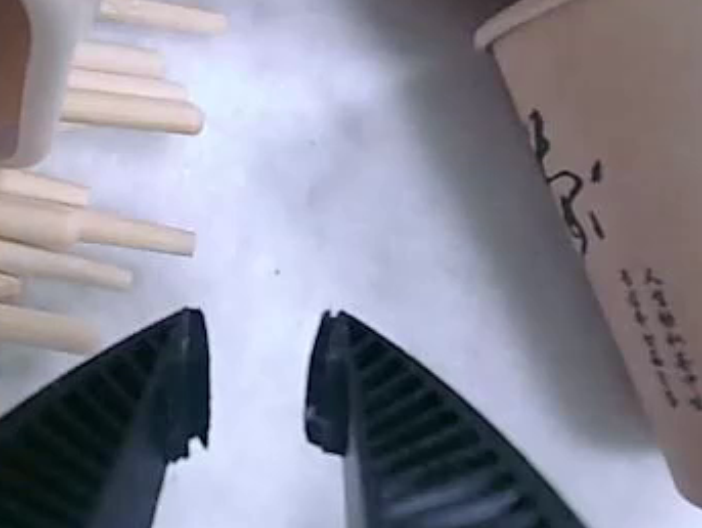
The depth at the point at (103, 402) is 0.11 m.
From the viewpoint of this photo, the point at (54, 467) is 0.10 m away.
Seen from the camera, the point at (643, 350) lies at a depth of 0.17 m.
The camera is separated from the point at (232, 35) by 0.17 m.
The straight-line distance between the point at (672, 361) and the point at (529, 299) is 0.03 m.
The estimated depth of the point at (672, 361) from the camera is 0.16 m.
The z-distance from the camera to the point at (529, 299) is 0.18 m.
The depth of the point at (170, 121) is 0.16 m.
